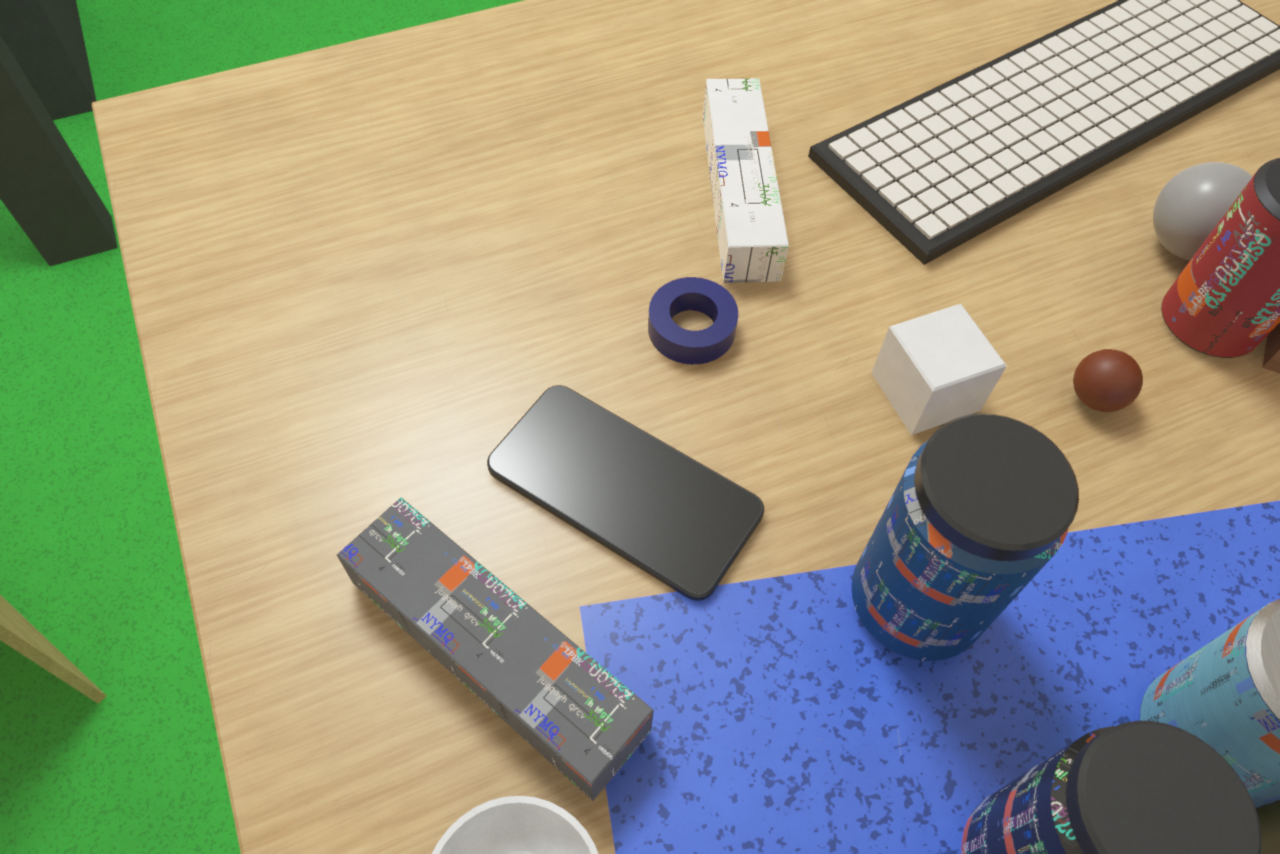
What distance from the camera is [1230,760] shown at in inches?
17.64

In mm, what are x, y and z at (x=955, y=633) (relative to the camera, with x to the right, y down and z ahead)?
(159, 104, 487)

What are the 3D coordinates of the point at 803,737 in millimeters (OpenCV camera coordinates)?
(86, 163, 505)

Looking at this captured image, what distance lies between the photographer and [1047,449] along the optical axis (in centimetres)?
43.6

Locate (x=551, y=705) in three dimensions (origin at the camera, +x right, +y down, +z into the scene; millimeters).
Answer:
(-43, 136, 472)

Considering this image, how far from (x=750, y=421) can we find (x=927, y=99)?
32.9 centimetres

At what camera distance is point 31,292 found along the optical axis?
179.3 centimetres

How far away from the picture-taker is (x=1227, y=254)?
59.1cm

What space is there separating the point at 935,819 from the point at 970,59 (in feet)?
2.010

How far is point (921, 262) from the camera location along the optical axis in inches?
26.87

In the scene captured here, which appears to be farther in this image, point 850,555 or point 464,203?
point 464,203

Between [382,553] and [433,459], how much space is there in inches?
3.60

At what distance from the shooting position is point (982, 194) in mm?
699

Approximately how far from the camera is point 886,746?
1.653 ft

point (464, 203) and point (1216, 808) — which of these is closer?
point (1216, 808)

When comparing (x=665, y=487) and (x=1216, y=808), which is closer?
(x=1216, y=808)

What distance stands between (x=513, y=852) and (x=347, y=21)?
2202mm

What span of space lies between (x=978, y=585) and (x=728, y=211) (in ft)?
1.061

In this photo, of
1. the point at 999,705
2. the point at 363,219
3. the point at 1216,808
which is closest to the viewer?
the point at 1216,808

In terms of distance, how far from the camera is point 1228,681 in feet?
1.426

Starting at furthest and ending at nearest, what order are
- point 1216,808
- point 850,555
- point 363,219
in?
point 363,219, point 850,555, point 1216,808

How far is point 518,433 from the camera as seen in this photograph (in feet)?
1.940

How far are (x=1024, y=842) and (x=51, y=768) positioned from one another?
4.572 ft
